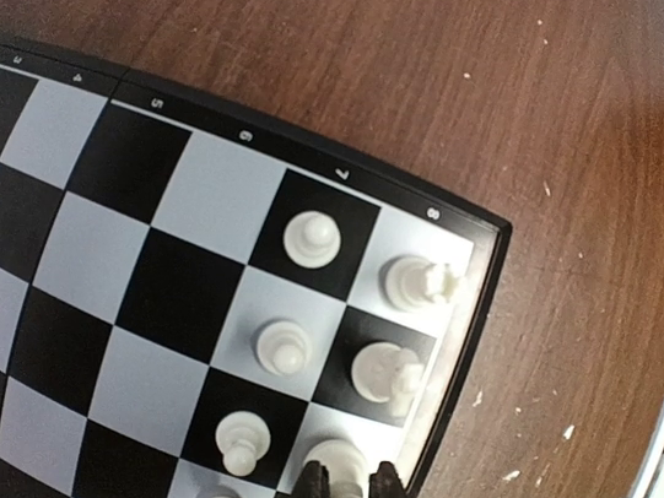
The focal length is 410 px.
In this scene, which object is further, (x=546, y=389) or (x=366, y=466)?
(x=546, y=389)

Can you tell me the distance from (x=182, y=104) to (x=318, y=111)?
0.05 m

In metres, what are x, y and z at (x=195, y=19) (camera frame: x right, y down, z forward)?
(-0.054, -0.090, 0.140)

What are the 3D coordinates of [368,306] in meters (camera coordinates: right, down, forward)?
(0.011, 0.017, 0.123)

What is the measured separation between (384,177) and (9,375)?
5.48 inches

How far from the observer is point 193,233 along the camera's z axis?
0.384ft

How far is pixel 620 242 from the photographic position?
0.16 meters

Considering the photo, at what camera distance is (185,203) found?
0.12 m

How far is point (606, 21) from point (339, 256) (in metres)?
0.21

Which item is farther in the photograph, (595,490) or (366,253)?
(595,490)

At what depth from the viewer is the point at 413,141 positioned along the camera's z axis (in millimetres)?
148

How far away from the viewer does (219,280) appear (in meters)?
0.12

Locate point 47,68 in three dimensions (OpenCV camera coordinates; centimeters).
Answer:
(-10.1, -6.5, 11.3)

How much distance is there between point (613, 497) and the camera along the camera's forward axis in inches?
5.91

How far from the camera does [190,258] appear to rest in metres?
0.12

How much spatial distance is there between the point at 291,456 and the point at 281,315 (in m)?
0.04

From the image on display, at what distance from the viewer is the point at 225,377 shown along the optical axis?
0.11 m

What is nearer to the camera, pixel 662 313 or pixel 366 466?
pixel 366 466

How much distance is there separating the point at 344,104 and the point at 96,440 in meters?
0.14

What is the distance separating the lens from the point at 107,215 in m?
0.11

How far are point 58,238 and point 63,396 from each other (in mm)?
49
